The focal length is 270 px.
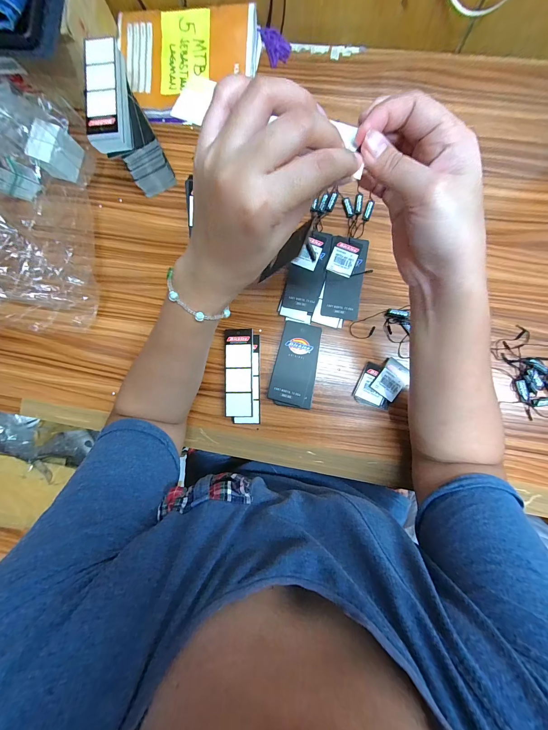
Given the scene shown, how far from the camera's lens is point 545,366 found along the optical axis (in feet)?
1.15

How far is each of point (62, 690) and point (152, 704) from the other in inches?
1.52

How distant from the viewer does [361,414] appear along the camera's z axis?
0.37 m

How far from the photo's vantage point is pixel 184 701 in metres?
0.13

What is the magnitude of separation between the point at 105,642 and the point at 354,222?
0.46 metres

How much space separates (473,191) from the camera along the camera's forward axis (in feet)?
0.52

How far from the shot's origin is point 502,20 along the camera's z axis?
0.36 metres

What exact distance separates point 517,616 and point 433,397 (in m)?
0.15

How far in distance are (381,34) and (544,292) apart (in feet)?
1.43

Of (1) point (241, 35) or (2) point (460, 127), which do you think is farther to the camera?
(1) point (241, 35)

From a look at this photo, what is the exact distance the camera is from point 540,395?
13.84 inches

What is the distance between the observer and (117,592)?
0.494ft

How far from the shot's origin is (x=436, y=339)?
220 millimetres

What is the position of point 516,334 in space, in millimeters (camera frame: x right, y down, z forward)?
(320, -41, 361)

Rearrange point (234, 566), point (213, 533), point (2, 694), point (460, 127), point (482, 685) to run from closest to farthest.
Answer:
point (2, 694)
point (482, 685)
point (460, 127)
point (234, 566)
point (213, 533)

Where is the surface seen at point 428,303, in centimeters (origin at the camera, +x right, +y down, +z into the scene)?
(11.6, -4.6, 20.6)

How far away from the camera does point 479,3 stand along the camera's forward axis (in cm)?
35.0

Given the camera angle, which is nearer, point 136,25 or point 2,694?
point 2,694

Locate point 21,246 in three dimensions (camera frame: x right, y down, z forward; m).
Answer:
(-0.266, -0.125, 0.288)

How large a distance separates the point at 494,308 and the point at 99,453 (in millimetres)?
503

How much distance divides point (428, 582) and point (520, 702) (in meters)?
0.06

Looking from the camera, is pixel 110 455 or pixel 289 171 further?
pixel 110 455

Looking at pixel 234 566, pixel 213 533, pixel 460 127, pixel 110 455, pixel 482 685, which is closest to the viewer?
pixel 482 685
